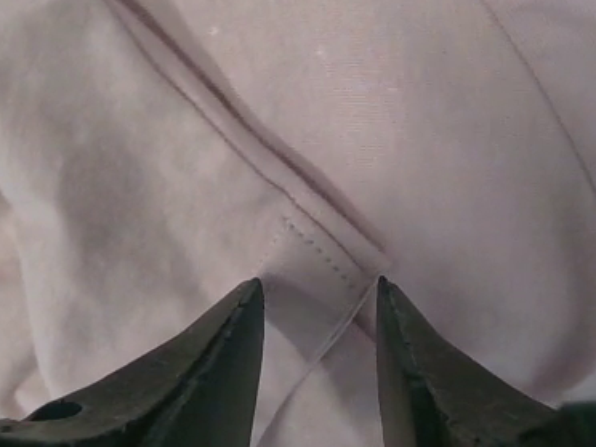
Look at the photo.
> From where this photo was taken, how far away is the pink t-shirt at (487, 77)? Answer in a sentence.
From where the picture was taken, the pink t-shirt at (487, 77) is about 137 mm away.
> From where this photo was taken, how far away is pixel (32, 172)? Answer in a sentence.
From where the picture was taken, pixel (32, 172) is about 149 mm away.
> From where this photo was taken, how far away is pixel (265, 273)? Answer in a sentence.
From where the picture was taken, pixel (265, 273) is about 157 mm away.
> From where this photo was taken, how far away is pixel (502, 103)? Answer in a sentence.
From where the picture was taken, pixel (502, 103) is about 139 mm away.
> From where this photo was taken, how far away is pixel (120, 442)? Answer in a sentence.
From where the picture was taken, pixel (120, 442) is about 61 mm away.
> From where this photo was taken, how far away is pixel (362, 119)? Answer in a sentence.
From where the picture was taken, pixel (362, 119) is about 147 mm away.
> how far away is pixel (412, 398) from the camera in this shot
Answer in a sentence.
The range from the camera to pixel (412, 398) is 81 mm.
